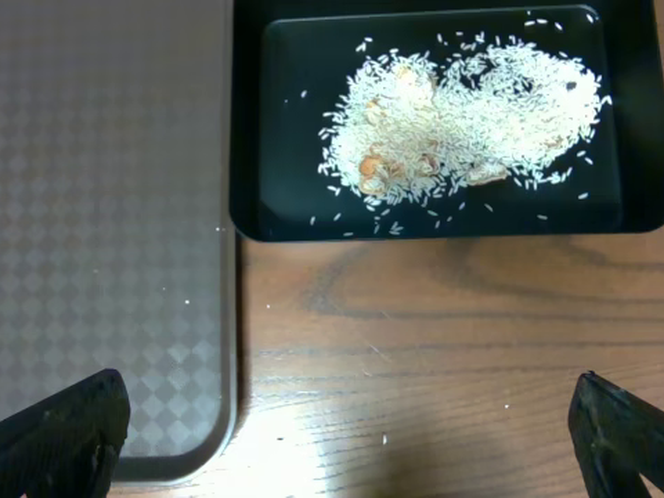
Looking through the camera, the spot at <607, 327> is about 291 mm away.
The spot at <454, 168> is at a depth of 308 mm.
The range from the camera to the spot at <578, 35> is 314 mm.
